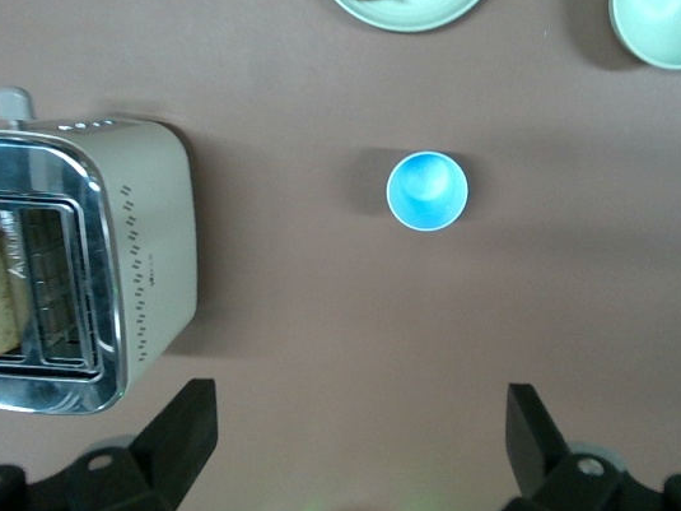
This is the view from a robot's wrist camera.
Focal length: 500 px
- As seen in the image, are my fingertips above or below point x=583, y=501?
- above
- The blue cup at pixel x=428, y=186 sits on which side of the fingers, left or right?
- right
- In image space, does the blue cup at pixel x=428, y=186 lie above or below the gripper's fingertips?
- above
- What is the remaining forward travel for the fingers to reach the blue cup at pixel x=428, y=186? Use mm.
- approx. 390 mm
